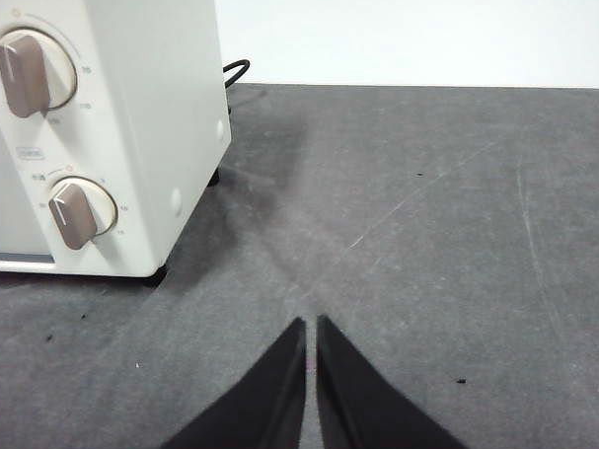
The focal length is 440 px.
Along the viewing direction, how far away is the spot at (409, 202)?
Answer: About 39.7cm.
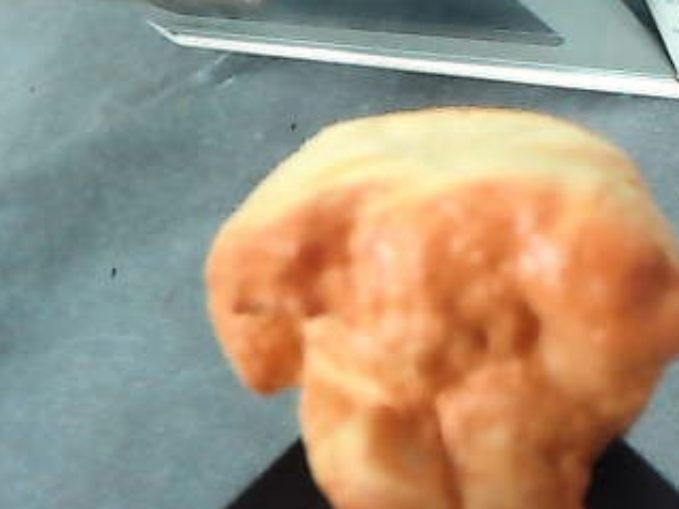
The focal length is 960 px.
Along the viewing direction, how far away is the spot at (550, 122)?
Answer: About 10.1cm.
